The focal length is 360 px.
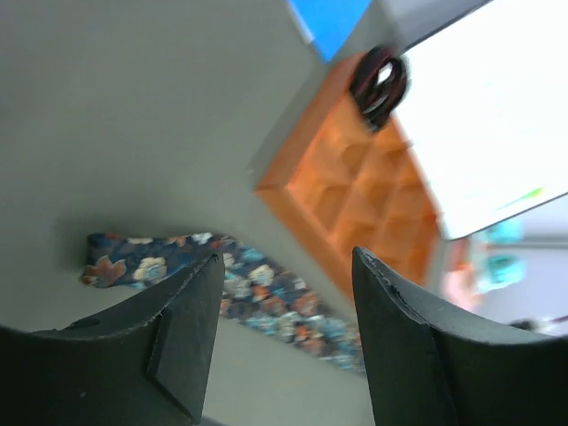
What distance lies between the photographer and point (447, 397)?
61 mm

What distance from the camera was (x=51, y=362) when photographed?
4.8 cm

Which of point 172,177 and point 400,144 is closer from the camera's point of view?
point 172,177

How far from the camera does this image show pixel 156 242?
26.9cm

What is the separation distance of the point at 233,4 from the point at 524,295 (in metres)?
0.962

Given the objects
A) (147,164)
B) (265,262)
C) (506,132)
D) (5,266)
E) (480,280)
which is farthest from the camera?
(480,280)

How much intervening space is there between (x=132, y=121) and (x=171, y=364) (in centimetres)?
26.1

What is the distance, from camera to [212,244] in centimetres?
32.7

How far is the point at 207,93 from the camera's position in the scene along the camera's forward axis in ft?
1.168

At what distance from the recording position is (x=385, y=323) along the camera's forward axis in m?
0.097

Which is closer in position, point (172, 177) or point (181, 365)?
point (181, 365)

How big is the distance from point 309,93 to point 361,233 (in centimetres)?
20.3

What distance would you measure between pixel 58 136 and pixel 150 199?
0.269 ft

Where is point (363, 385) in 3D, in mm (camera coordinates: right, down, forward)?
(117, 254, 531)

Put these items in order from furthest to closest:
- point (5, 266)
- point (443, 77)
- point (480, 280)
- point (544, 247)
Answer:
point (544, 247) > point (480, 280) > point (443, 77) > point (5, 266)

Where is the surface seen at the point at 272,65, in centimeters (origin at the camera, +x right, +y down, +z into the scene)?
(-1.3, -17.5, 42.6)

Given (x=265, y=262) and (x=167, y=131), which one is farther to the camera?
(x=265, y=262)

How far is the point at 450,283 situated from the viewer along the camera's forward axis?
2.620ft

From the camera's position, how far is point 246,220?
1.263 ft

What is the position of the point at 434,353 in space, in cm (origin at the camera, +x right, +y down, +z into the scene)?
(2.7, 2.5, 6.5)

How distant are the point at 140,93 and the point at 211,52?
96 millimetres

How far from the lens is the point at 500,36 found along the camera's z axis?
0.539 meters

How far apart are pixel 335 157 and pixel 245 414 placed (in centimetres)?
29.6
